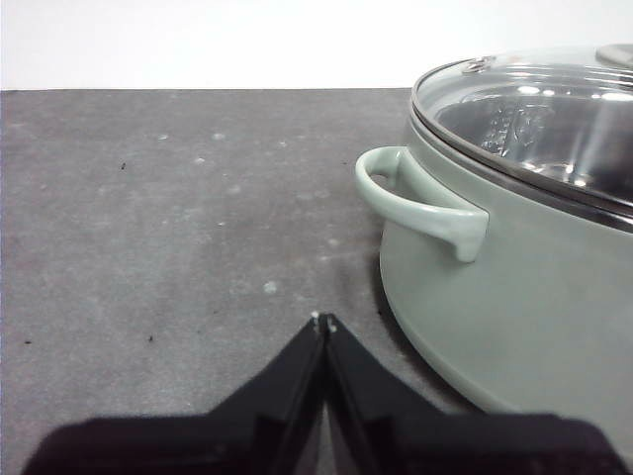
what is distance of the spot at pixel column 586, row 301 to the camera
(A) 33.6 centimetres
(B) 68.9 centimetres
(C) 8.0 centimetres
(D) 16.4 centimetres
D
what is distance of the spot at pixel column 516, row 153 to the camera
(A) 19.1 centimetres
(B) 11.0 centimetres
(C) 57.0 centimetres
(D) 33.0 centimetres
D
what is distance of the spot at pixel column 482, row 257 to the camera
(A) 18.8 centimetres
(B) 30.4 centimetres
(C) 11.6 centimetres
A
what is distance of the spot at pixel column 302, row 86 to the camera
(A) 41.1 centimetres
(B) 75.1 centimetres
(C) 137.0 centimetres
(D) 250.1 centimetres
B
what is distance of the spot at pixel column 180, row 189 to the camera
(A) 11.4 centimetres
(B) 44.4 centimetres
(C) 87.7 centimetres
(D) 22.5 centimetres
B
